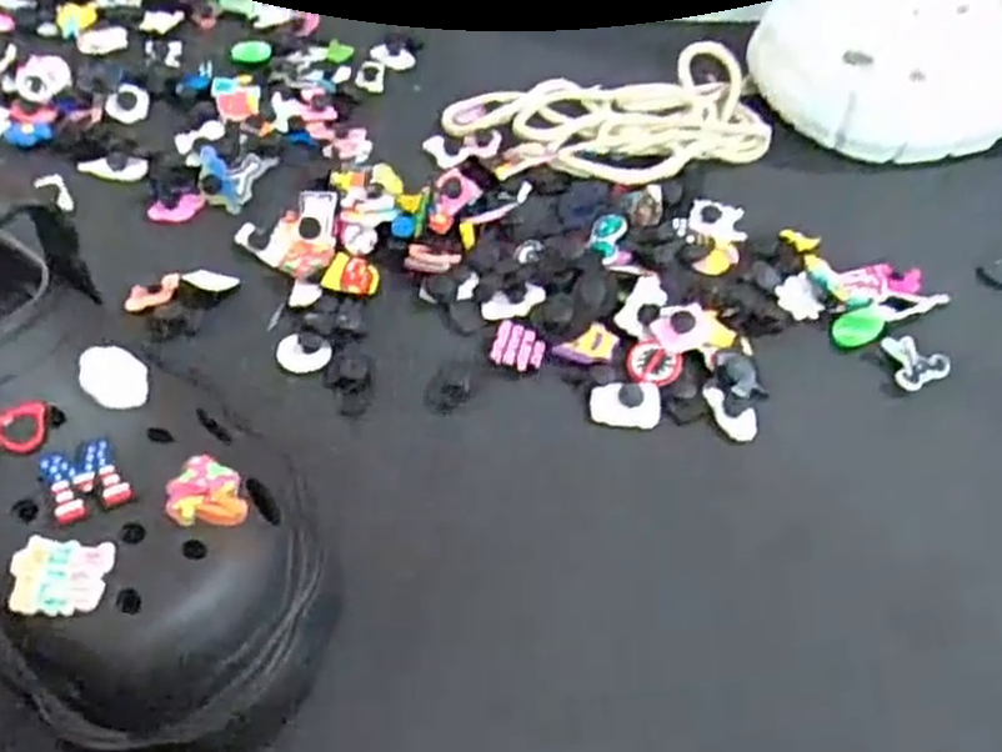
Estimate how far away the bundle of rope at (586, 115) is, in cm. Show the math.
Endpoints: (447, 134), (740, 65)
Actual size ≈ 17.5 cm
Size in pixels = √((740 - 447)² + (134 - 65)²) = 301 px
Focal length ≈ 930 px
Distance from the camera = focal length · actual size / size in pixels = 930 · 17.5 / 301 = 54.1 cm
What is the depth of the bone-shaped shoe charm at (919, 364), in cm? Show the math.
Endpoints: (888, 358), (950, 358)
Actual size ≈ 2.9 cm
Size in pixels = 950 - 888 = 62 px
Distance from the camera = focal length · actual size / size in pixels = 930 · 2.9 / 62 = 43.5 cm
